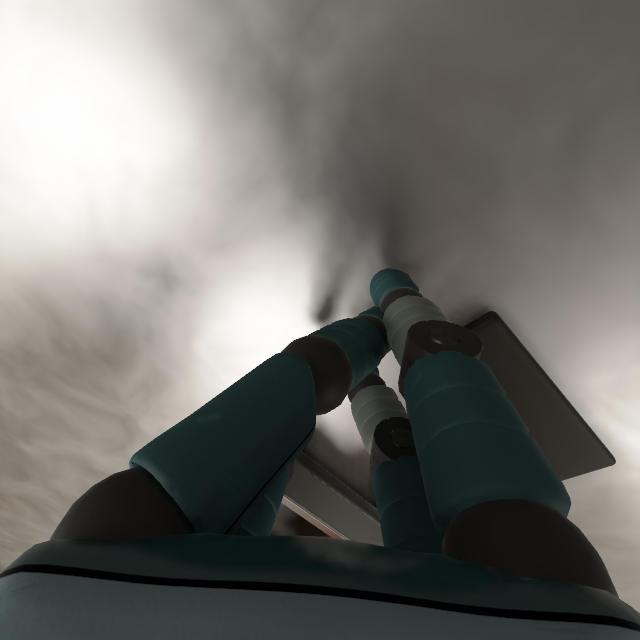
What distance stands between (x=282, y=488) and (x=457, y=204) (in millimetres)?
117

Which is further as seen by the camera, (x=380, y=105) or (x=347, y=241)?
(x=347, y=241)

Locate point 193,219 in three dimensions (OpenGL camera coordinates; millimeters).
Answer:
(-57, 45, -139)

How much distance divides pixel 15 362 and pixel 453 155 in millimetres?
286

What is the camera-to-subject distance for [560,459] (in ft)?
0.551

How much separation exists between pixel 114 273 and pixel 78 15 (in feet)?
0.328

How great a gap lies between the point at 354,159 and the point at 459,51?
0.144 feet

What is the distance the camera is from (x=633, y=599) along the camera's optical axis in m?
0.242

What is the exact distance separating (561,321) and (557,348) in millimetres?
15

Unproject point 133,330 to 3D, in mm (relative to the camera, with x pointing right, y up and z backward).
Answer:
(-108, -6, -178)

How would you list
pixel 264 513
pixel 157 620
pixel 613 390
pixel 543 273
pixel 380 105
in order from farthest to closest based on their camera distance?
pixel 613 390
pixel 543 273
pixel 380 105
pixel 264 513
pixel 157 620

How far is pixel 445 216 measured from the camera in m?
0.123

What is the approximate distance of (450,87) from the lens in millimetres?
102

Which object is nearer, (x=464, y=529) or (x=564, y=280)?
(x=464, y=529)

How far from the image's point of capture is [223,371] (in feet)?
0.603

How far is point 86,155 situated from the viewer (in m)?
0.132

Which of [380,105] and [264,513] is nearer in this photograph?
[264,513]

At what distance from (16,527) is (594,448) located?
0.565 m

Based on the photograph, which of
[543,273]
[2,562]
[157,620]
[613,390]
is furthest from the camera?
[2,562]

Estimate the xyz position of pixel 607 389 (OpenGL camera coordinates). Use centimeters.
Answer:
(14.1, -3.4, -15.1)

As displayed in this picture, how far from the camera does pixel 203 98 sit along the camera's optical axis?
11.5 centimetres

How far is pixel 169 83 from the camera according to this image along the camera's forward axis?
0.373 ft

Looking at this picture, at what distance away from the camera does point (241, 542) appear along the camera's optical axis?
0.037 meters
